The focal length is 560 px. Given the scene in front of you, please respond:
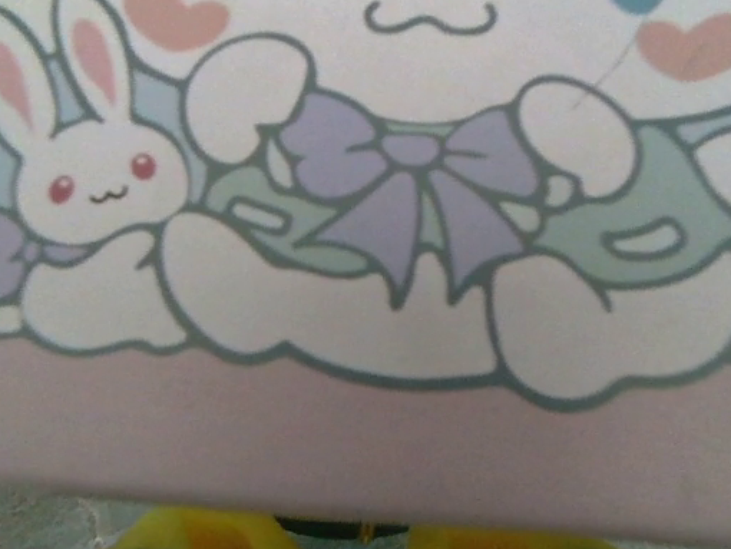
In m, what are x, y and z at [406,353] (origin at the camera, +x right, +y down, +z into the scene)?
(0.003, 0.006, 0.042)

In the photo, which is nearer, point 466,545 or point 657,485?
point 657,485

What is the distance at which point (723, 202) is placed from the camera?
1.67 inches

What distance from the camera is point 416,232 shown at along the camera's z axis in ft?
0.140

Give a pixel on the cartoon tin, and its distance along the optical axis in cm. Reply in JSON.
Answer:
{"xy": [369, 230], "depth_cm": 4.3}

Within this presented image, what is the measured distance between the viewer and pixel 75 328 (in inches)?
1.74

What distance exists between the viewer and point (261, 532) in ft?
0.233

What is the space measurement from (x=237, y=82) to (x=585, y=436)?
3.8 cm

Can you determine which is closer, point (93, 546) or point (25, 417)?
point (25, 417)

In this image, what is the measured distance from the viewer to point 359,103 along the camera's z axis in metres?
0.044

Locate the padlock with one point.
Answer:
(327,526)

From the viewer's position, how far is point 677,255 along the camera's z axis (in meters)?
0.042

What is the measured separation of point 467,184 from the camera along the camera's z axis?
4.3 cm

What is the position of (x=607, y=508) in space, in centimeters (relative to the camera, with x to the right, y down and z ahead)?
(1.8, 1.7, 4.1)

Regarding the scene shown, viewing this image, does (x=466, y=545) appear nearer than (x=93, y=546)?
Yes

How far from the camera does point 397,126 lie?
1.71 inches

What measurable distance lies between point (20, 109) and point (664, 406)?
2.18 inches

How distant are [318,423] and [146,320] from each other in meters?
0.016
